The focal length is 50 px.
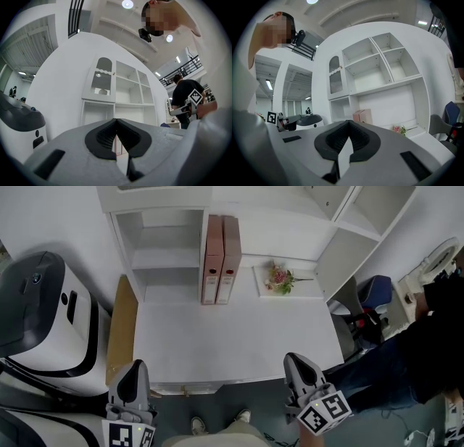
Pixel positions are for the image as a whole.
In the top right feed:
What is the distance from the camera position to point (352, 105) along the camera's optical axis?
1.742 ft

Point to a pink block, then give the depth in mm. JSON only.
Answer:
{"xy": [362, 116], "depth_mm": 434}

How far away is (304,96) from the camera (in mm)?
4516

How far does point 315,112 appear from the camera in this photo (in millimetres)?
1223

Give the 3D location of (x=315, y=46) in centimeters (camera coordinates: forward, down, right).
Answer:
(198.5, -233.0, -165.1)

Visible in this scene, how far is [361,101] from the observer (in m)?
0.711

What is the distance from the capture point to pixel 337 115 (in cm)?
68.6

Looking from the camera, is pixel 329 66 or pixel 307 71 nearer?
pixel 329 66

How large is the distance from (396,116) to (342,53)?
3.396 ft

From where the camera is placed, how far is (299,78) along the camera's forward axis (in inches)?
75.73

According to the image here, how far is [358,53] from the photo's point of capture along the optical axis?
0.725 meters

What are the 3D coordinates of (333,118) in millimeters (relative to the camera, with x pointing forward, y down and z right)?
(611, 298, -188)

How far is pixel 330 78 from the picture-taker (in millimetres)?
663

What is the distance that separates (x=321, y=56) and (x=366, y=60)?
1592 mm

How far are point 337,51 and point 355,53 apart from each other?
0.265 meters

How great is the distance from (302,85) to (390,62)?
12.443ft

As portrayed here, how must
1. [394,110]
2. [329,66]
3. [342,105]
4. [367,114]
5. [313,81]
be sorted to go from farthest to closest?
[313,81] → [342,105] → [329,66] → [394,110] → [367,114]

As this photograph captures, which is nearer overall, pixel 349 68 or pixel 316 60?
pixel 349 68
